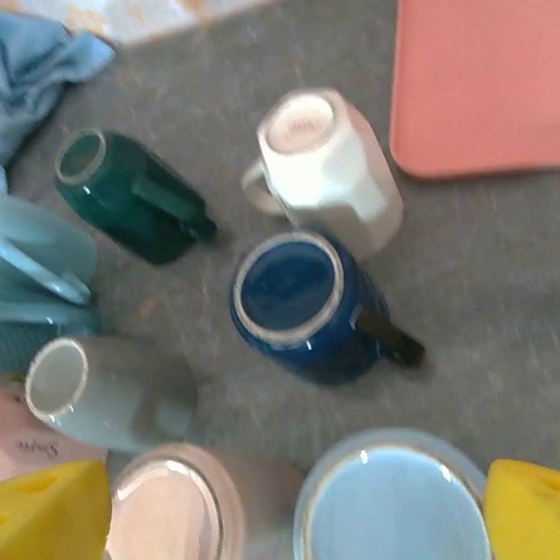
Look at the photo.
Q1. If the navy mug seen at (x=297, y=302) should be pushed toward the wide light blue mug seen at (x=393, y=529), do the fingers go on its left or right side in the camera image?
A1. Left.

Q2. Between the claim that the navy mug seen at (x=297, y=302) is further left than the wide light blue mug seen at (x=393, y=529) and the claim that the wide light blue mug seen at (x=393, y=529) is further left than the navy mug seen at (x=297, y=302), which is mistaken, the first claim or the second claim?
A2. The second claim.

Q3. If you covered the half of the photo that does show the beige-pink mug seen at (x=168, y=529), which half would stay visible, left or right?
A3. Right.

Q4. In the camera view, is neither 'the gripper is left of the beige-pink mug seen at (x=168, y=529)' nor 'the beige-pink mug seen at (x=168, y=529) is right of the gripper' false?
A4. No.

